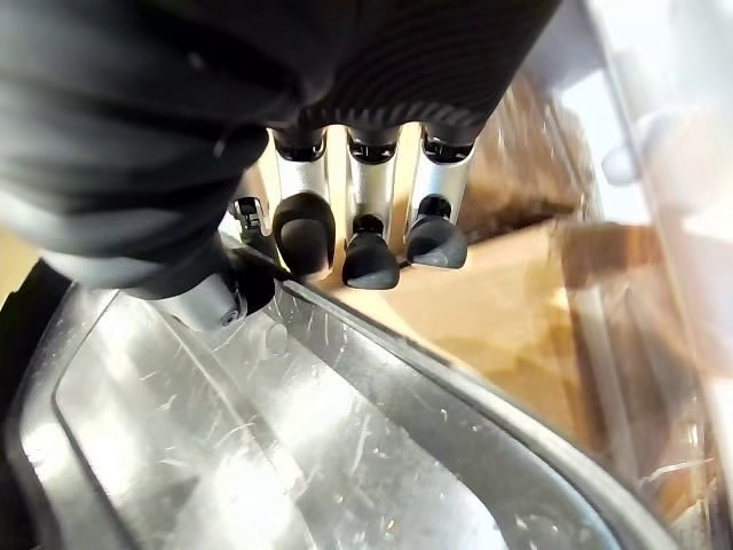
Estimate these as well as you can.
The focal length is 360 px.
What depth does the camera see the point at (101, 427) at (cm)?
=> Roughly 17.9 cm from the viewpoint.
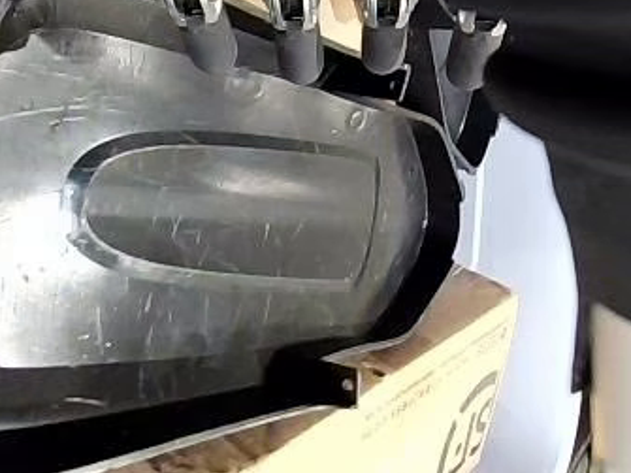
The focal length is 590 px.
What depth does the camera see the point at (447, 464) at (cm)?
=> Roughly 39.9 cm from the viewpoint.
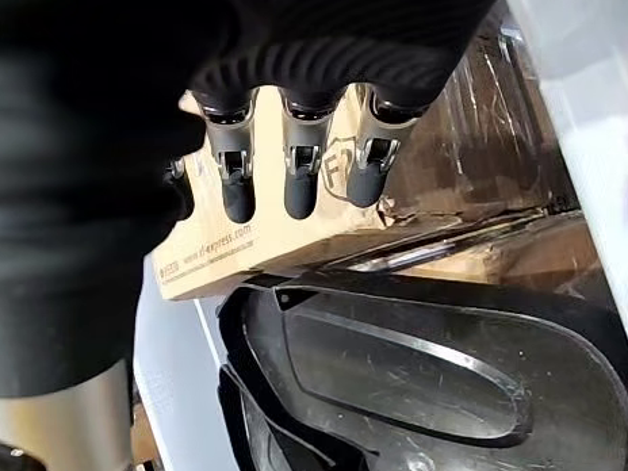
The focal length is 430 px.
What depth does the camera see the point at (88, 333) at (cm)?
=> Roughly 5.7 cm from the viewpoint.
